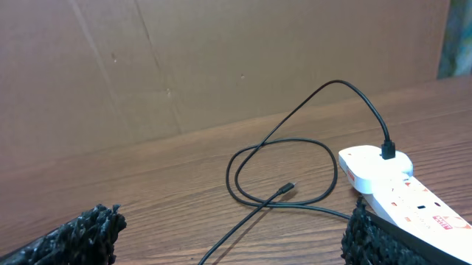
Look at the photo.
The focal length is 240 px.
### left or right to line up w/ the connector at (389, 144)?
I'd say right.

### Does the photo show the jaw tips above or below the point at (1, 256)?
The jaw tips appear above the point at (1, 256) in the photo.

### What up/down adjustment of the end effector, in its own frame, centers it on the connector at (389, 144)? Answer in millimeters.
You'd move 60 mm down.

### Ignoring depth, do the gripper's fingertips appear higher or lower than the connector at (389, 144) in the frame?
In the frame, the gripper's fingertips appear lower than the connector at (389, 144).

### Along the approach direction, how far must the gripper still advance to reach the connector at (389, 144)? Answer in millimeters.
179 mm.

